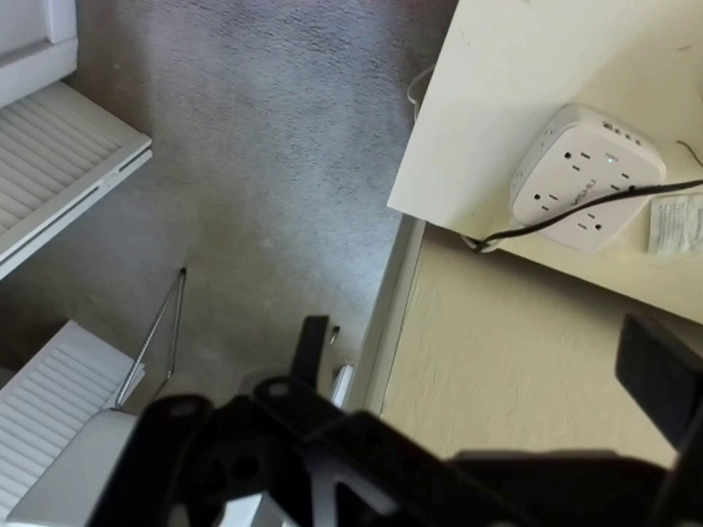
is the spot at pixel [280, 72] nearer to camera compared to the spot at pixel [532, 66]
no

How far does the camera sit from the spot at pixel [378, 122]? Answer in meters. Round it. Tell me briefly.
1.2 metres or so.

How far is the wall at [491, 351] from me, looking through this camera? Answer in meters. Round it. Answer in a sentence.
The wall at [491, 351] sits about 0.5 metres away.

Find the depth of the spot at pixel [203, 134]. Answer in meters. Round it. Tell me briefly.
Around 1.4 metres.

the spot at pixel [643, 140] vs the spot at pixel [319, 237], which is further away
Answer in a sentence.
I think the spot at pixel [319, 237].

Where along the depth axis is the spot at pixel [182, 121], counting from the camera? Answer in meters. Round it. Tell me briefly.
Somewhere near 1.4 metres.

